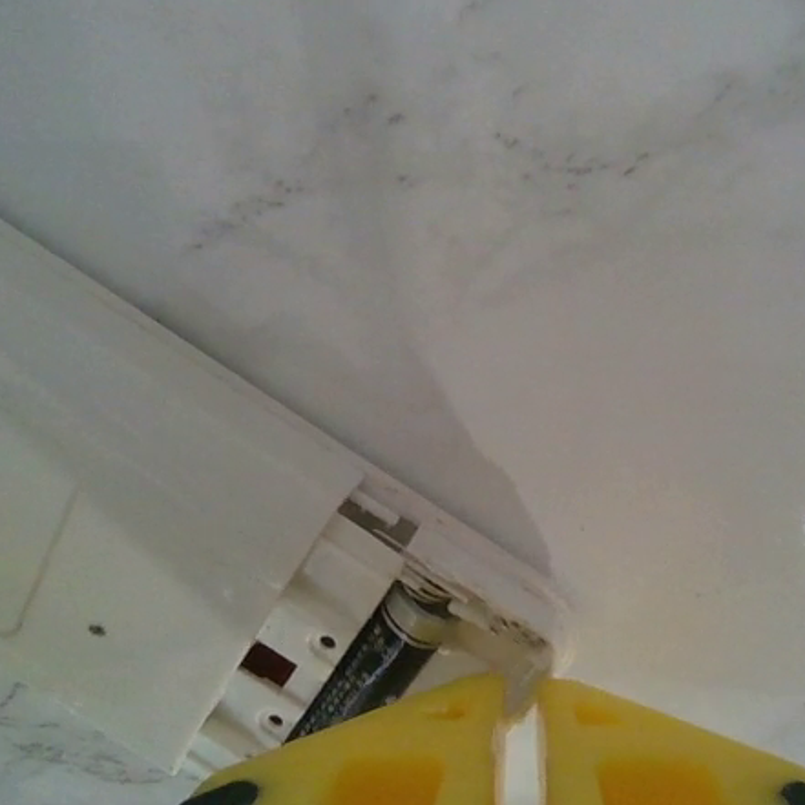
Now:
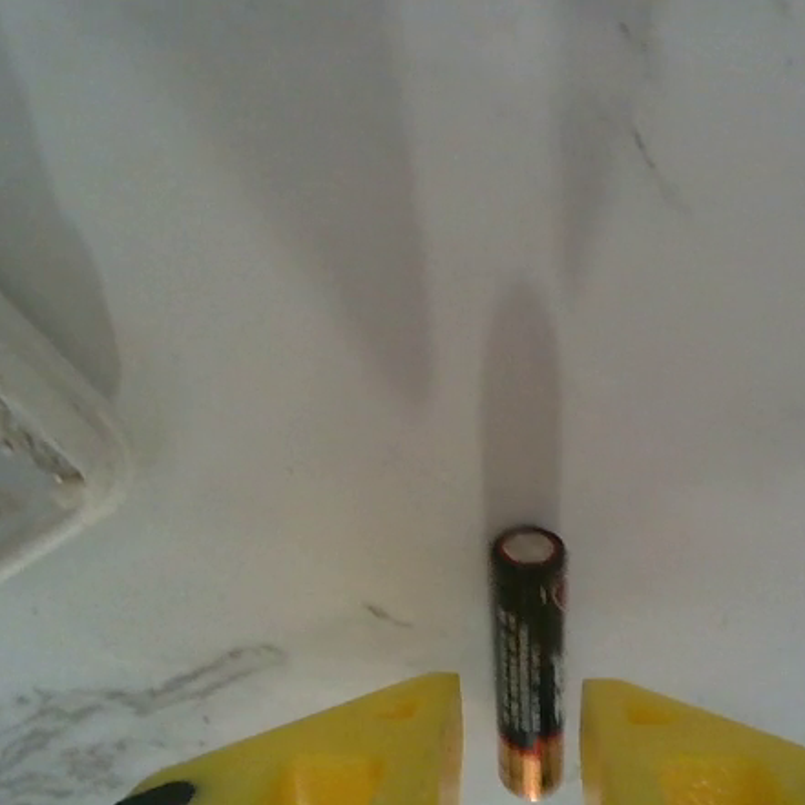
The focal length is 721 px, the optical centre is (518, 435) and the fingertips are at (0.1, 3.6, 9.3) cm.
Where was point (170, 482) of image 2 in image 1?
[606, 629]
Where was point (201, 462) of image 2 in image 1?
[624, 607]
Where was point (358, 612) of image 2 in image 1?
out of view
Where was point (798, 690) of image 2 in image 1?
out of view
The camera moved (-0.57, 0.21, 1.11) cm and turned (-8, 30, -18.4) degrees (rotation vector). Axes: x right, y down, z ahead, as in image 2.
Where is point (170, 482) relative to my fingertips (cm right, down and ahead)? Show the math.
Same point in image 1: (606, 629)
Lens distortion: small
Without the rotation = (606, 629) rotated by (8, -30, 18.4) degrees = (164, 492)
Disparity in y = 492 − 482 = 10 px
Pixels from centre = 492 − 435 = 57 px
Depth = (focal length × move down − pixels from centre × move ahead) / disparity = (721 × 0.21 − 57 × 1.11) / 10 = (151.41 − 63.27) / 10 = 88.14 / 10 = 8.8 cm
Right of the camera = (x − centre x) × depth / focal length = (170 − 518) × 8.8 / 721 = -4.2 cm
Down from the camera = (y − centre y) × depth / focal length = (482 − 435) × 8.8 / 721 = 0.6 cm
From the fingertips = (right, down, depth) − fingertips = (-4.2, 0.6, 8.8) − (0.1, 3.6, 9.3) = (-4.3, -3.0, -0.5) cm
Would closing now pinch that exact spot? no
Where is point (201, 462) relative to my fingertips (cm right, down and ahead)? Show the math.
Same point in image 1: (624, 607)
Lens distortion: small
Without the rotation = (624, 607) rotated by (8, -30, 18.4) degrees = (192, 474)
Disparity in y = 474 − 462 = 12 px
Pixels from centre = 474 − 435 = 39 px
Depth = (focal length × move down − pixels from centre × move ahead) / disparity = (721 × 0.21 − 39 × 1.11) / 12 = (151.41 − 43.29) / 12 = 108.12 / 12 = 9.0 cm
Right of the camera = (x − centre x) × depth / focal length = (201 − 518) × 9.0 / 721 = -4.0 cm
Down from the camera = (y − centre y) × depth / focal length = (462 − 435) × 9.0 / 721 = 0.3 cm
From the fingertips = (right, down, depth) − fingertips = (-4.0, 0.3, 9.0) − (0.1, 3.6, 9.3) = (-4.1, -3.3, -0.3) cm
Would closing now pinch that exact spot? no
